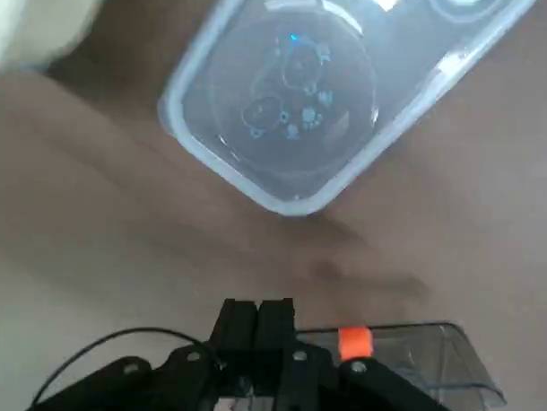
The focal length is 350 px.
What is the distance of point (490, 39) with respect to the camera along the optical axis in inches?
6.69

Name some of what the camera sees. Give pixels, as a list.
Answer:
- clear flat plastic tray [295,97]

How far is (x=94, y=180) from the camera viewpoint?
0.225 metres

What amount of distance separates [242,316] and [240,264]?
0.121 m

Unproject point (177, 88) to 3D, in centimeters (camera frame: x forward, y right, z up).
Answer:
(19.2, -5.3, 6.5)

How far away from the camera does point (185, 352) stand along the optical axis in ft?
0.346

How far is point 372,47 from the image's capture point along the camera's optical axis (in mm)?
176

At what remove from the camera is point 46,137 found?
21.3cm

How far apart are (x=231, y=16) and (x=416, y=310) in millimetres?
234

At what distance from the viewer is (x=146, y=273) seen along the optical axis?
0.260m

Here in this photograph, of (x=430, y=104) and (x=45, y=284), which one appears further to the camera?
(x=45, y=284)

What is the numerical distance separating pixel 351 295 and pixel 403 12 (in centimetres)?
18.5

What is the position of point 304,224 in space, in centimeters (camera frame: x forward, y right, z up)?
(23.0, 2.1, -1.3)

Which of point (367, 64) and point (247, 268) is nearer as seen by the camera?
point (367, 64)

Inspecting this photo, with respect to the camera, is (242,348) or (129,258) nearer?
(242,348)

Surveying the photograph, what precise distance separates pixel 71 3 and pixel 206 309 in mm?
218

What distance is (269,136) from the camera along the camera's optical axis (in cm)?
20.3

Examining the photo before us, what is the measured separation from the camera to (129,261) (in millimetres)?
255
